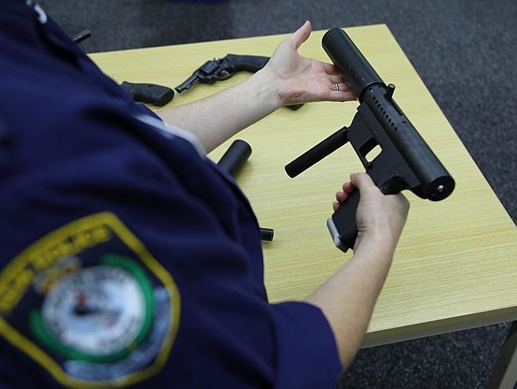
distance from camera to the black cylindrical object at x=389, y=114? 4.9 ft.
